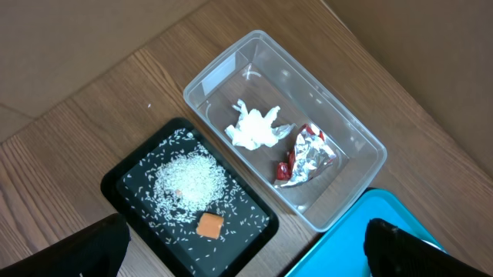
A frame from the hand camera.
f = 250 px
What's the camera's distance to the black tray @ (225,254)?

In camera coordinates, the black tray has a depth of 44.7 centimetres.

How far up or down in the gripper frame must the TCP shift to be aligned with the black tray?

On the wrist cam picture, the black tray is away from where the fingers aim, vertically, by 31.0 centimetres down.

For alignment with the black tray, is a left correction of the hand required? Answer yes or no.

Yes.

